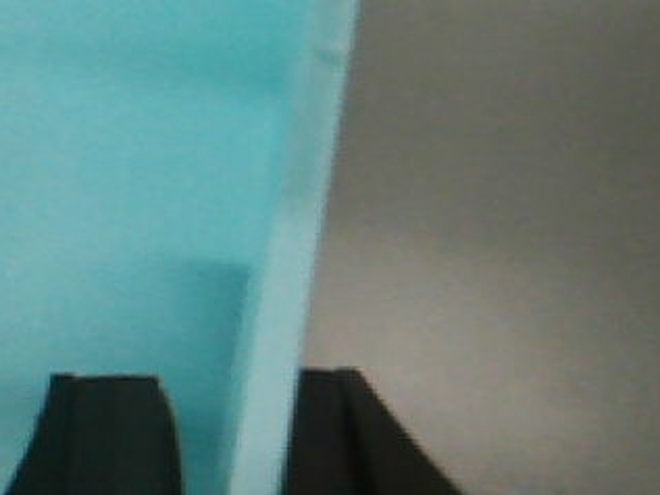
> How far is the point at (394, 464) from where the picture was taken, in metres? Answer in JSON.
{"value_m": 0.095}
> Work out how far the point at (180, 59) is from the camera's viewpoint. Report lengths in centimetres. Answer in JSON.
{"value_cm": 19.9}
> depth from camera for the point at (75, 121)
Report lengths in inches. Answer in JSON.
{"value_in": 7.6}
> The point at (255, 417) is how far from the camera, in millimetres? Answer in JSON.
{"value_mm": 93}
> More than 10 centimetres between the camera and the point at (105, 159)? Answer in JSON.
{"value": true}
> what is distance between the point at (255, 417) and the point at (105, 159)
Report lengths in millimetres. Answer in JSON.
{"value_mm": 113}
